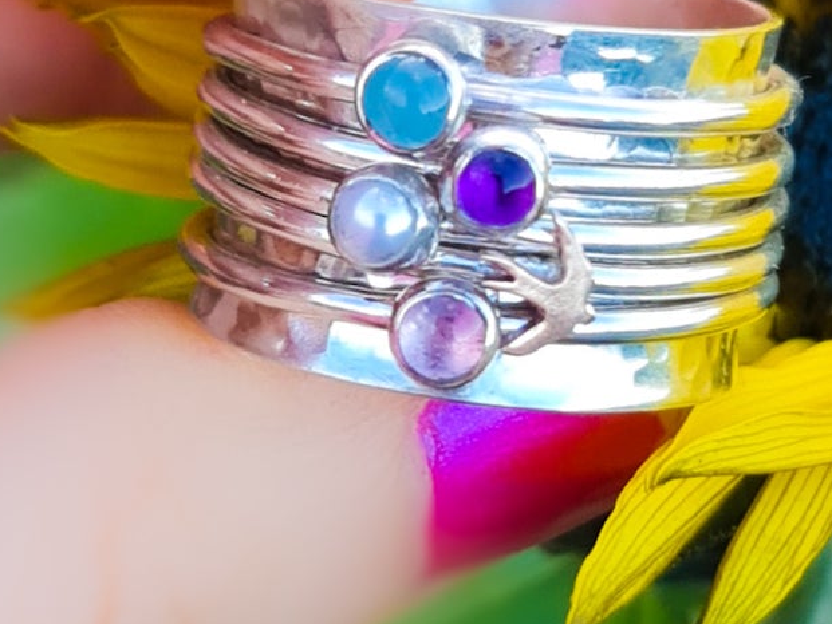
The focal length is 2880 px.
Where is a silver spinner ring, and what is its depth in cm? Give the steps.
Pixel: (492, 181)
Endpoints: (196, 181), (783, 186)
Size in pixels = √((783 - 196)² + (186 - 181)²) = 587 px
True size ≈ 2.3 cm
Depth = focal length · true size / size in pixels = 2880 · 2.3 / 587 = 11.3 cm
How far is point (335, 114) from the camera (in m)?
0.115
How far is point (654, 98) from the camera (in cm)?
11.4
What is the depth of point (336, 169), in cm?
11.5
